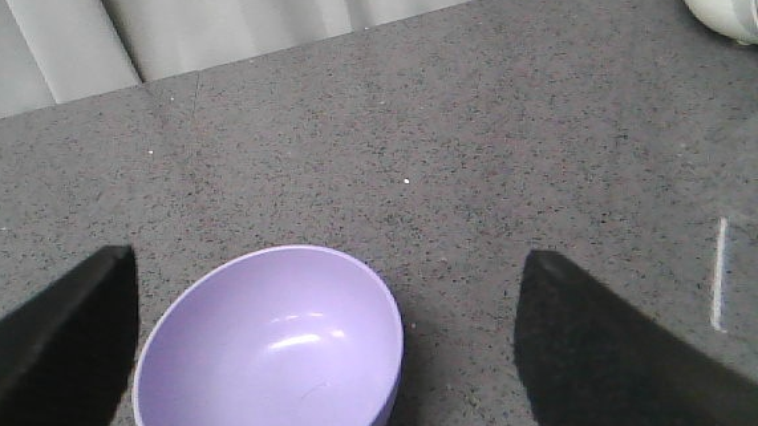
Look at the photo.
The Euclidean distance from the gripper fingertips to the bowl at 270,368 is 266 millimeters.
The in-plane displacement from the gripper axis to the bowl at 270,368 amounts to 32 millimeters to the left and 181 millimeters down.
